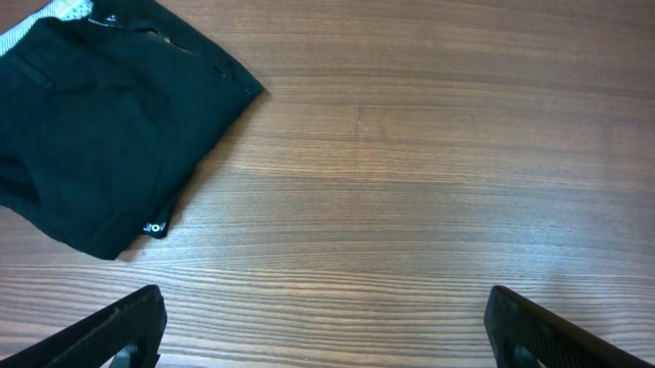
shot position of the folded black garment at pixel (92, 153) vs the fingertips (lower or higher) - Higher
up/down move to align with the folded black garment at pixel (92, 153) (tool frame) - Down by 2.0 inches
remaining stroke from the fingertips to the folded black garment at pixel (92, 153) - 9.9 inches
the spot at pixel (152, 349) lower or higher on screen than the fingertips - Lower
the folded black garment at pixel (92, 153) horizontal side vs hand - Left
